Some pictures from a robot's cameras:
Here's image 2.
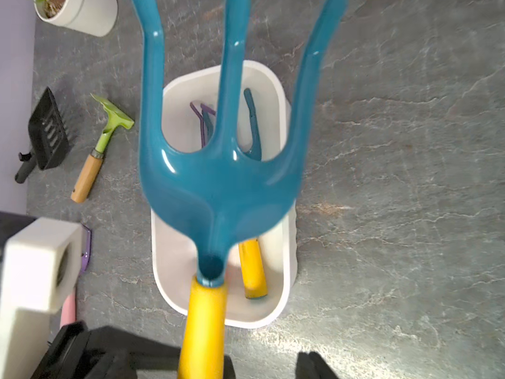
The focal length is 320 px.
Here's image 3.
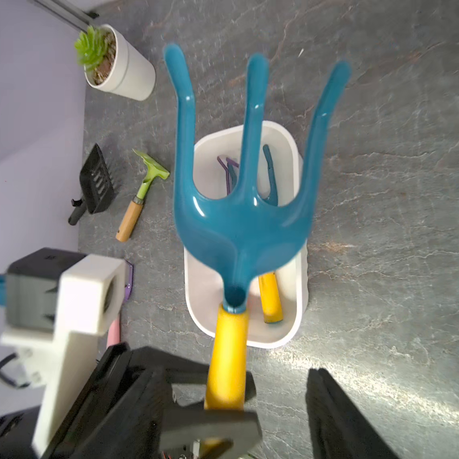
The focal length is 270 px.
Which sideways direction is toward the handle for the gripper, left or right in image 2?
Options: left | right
left
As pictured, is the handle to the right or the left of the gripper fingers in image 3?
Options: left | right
left
